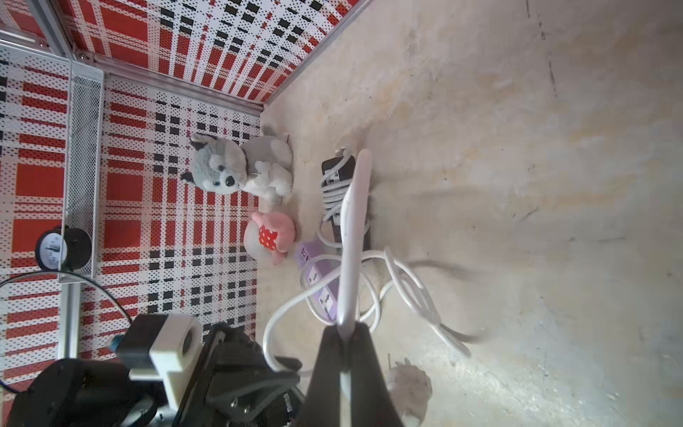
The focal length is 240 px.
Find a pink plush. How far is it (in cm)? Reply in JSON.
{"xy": [276, 224], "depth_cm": 55.2}
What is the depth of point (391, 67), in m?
0.37
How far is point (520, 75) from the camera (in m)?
0.24
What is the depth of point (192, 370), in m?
0.24
